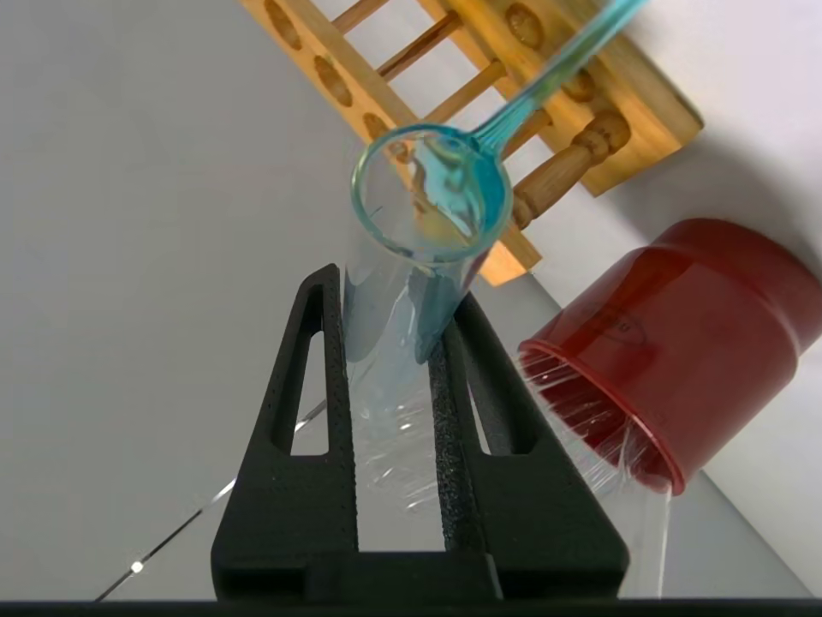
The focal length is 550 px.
Lengthwise, the red cup located at 682,337 comes in at around 4 inches.
The red cup located at 682,337 is at a depth of 8 inches.
